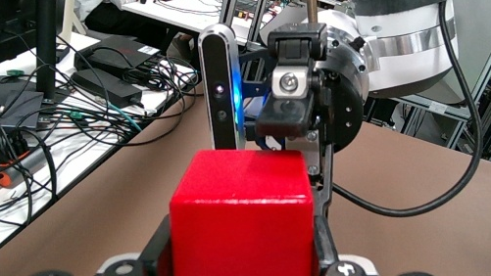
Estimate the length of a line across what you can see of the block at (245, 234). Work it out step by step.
True size ≈ 4.9 cm
Endpoints: (171, 234), (313, 234)
Apparent size = 313 − 171 = 142 px
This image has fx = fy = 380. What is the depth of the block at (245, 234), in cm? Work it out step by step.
Depth = focal length × true size ÷ apparent size = 380 × 4.9 ÷ 142 = 13.1 cm
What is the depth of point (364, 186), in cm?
98.8
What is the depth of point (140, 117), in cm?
100.5
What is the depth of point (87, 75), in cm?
109.9
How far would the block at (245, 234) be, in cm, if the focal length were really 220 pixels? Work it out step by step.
Depth = focal length × true size ÷ apparent size = 220 × 4.9 ÷ 142 = 7.6 cm
